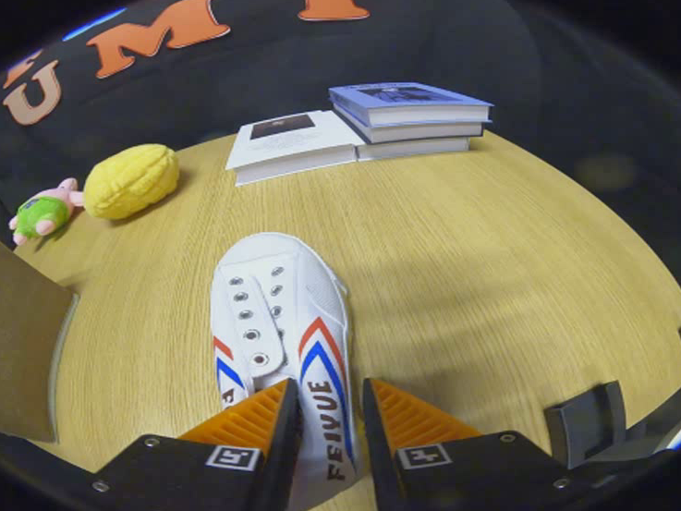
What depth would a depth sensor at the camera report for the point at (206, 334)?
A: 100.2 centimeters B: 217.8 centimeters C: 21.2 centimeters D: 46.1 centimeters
C: 21.2 centimeters
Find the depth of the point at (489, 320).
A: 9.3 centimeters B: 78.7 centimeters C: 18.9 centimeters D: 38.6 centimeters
C: 18.9 centimeters
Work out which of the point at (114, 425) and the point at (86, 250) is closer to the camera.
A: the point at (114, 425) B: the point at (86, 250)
A: the point at (114, 425)
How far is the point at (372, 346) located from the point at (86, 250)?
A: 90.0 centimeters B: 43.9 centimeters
B: 43.9 centimeters
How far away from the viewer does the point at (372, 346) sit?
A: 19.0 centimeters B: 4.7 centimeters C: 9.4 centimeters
A: 19.0 centimeters
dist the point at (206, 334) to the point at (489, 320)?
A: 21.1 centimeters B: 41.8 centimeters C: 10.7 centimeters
A: 21.1 centimeters
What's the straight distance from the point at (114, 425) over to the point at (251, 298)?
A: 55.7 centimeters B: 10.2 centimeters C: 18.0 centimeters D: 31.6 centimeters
C: 18.0 centimeters
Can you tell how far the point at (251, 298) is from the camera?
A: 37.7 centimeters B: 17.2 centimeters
B: 17.2 centimeters
